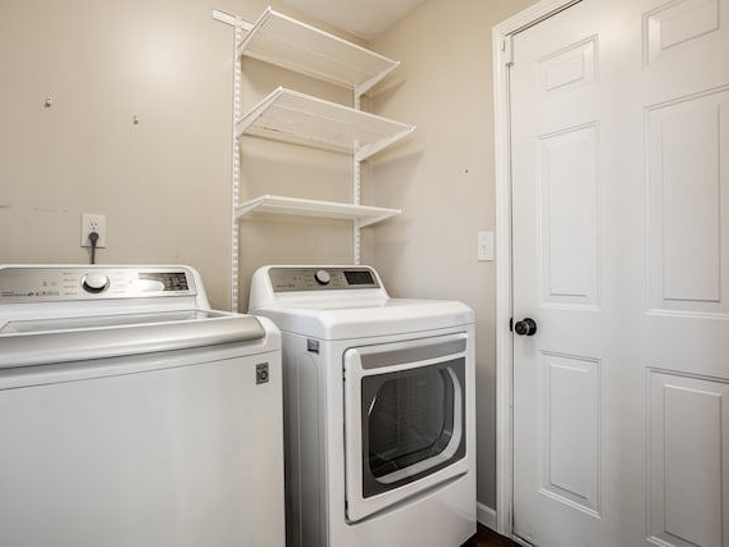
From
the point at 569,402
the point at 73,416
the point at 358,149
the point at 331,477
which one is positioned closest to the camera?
the point at 73,416

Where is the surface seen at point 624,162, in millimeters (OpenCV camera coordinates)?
(843, -361, 1360)

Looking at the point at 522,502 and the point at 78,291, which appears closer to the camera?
the point at 78,291

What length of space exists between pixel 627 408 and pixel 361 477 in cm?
89

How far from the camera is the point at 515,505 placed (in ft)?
5.47

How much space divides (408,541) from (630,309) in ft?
3.45

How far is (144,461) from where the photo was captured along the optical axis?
3.03ft

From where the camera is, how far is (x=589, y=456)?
1.45 metres

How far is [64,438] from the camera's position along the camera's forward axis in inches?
32.9

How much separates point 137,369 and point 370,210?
1.32 metres

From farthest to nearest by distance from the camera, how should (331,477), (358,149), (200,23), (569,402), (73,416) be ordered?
1. (358,149)
2. (200,23)
3. (569,402)
4. (331,477)
5. (73,416)

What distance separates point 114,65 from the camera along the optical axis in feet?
5.19

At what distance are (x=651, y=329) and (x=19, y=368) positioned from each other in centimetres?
166

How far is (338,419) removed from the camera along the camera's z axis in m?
1.24

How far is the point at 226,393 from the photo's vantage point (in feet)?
3.44

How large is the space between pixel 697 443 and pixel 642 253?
0.57m

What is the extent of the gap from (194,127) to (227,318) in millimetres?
1051

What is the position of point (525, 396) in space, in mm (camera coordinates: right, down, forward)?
(633, 484, 1639)

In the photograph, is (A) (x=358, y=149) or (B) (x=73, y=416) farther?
(A) (x=358, y=149)

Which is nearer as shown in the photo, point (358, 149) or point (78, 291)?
point (78, 291)

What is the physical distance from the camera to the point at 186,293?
1.49m

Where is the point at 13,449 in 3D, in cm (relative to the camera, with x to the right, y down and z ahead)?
(-69, 34, 79)

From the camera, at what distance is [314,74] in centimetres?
215
